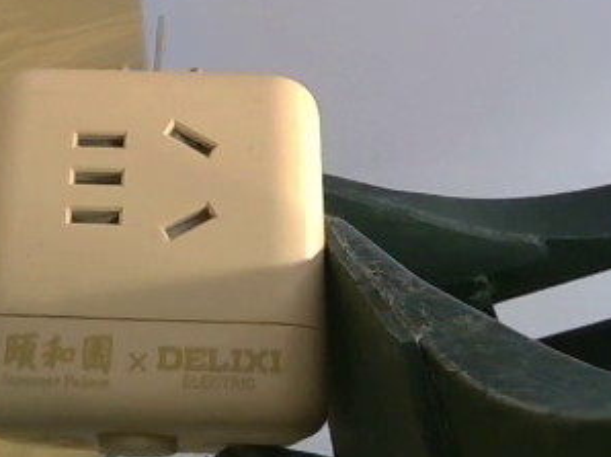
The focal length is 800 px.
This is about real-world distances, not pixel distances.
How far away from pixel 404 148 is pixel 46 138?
626 mm

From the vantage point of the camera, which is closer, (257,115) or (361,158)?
(257,115)

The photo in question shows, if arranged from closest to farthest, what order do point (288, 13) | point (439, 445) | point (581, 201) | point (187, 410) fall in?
point (439, 445) → point (187, 410) → point (581, 201) → point (288, 13)

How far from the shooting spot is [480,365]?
0.274ft

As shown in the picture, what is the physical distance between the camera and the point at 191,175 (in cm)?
12.4

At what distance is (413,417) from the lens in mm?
91

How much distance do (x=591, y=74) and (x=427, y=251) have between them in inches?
21.63

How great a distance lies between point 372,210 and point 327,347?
0.081 m

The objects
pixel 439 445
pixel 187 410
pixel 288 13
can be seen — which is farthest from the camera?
pixel 288 13

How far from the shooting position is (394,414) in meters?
0.098

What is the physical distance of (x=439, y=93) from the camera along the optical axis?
2.347 feet

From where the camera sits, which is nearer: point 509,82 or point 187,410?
point 187,410

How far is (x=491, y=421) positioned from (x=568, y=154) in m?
0.690

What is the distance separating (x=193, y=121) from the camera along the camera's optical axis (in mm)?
128

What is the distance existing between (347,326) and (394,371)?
24 millimetres

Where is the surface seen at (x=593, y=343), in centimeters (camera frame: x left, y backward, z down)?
(-7.5, -22.9, 2.9)

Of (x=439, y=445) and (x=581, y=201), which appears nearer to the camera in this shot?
(x=439, y=445)

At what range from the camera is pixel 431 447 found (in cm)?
8.5

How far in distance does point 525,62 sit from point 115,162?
0.630 metres

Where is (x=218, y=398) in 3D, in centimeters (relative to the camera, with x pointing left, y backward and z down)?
(1.2, -11.4, 2.3)

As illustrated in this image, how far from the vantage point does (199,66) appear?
0.721 m

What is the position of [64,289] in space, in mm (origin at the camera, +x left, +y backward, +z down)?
(35, -115, 9)

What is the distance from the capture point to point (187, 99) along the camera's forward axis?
0.129m
